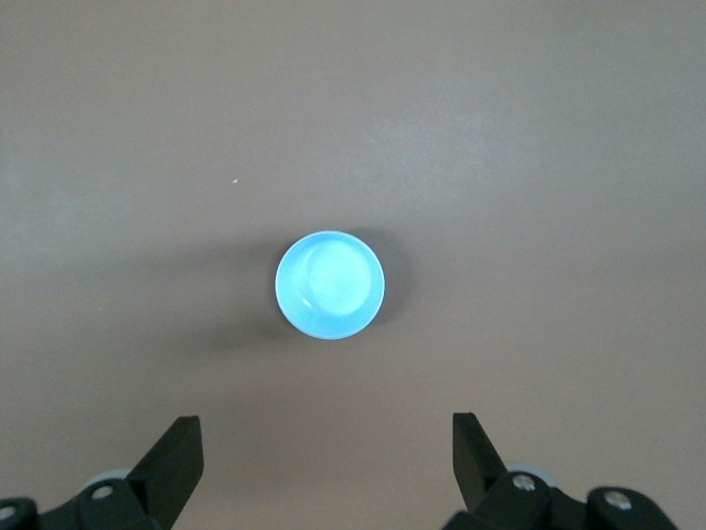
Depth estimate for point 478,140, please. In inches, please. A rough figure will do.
19
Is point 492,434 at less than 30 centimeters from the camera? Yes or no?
no
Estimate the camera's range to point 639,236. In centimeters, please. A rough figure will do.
50
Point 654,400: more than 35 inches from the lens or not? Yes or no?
no
